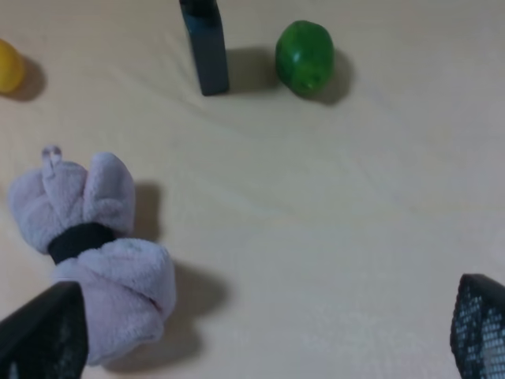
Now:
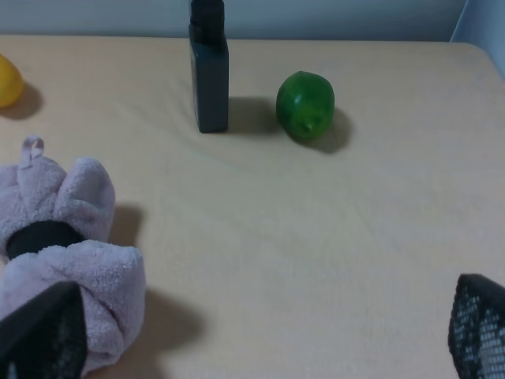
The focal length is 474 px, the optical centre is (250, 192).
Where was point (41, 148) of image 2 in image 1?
[59, 153]
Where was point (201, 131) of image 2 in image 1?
[204, 94]
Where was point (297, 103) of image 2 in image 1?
[295, 61]
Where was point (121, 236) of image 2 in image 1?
[145, 214]
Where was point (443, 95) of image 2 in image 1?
[447, 20]
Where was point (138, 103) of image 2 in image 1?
[138, 68]
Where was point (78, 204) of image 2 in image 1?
[103, 203]
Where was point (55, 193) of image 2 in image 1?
[81, 198]
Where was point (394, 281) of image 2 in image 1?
[394, 234]
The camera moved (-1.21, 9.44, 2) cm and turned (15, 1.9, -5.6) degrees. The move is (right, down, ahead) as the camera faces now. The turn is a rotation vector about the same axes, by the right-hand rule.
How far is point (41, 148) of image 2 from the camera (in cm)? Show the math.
In image 1: (59, 153)
Lens distortion: small
Corrected for the turn = (59, 153) rotated by (-15, -1.9, 5.6) degrees = (38, 258)
Disparity in y = 258 - 148 = 110 px
Pixels from centre = 258 - 192 = 66 px
Depth = (focal length × move down - pixels from centre × move ahead) / disparity = (474 × 9.44 - 66 × 2) / 110 = (4474.56 - 132) / 110 = 4342.56 / 110 = 39.5 cm
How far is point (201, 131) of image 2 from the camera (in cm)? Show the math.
In image 1: (204, 94)
Lens distortion: small
Corrected for the turn = (204, 94) rotated by (-15, -1.9, 5.6) degrees = (193, 214)
Disparity in y = 214 - 131 = 83 px
Pixels from centre = 214 - 192 = 22 px
Depth = (focal length × move down - pixels from centre × move ahead) / disparity = (474 × 9.44 - 22 × 2) / 83 = (4474.56 - 44) / 83 = 4430.56 / 83 = 53.4 cm
